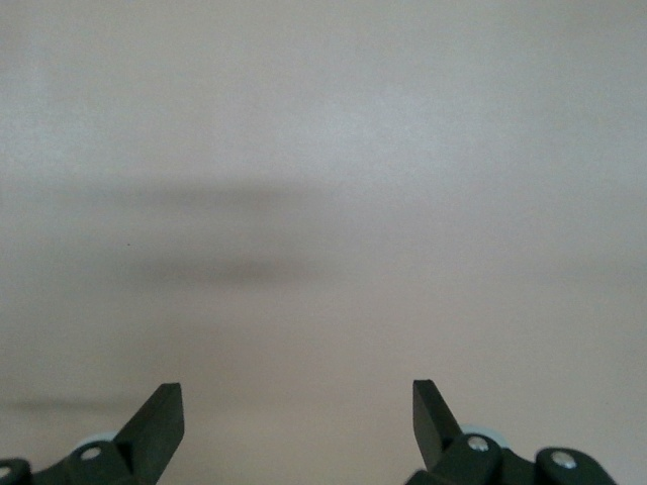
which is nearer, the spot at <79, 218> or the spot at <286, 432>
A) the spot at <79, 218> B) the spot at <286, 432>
A) the spot at <79, 218>
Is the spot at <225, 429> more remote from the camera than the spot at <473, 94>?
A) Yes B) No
A) Yes
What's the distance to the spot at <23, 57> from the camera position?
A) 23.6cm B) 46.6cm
B) 46.6cm
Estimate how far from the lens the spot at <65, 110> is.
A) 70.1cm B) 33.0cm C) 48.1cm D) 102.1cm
C) 48.1cm
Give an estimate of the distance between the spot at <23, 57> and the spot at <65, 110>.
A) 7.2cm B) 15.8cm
A) 7.2cm
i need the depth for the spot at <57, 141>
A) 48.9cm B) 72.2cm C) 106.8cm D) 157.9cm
A) 48.9cm
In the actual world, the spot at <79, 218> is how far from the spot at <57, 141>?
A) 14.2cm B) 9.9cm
B) 9.9cm
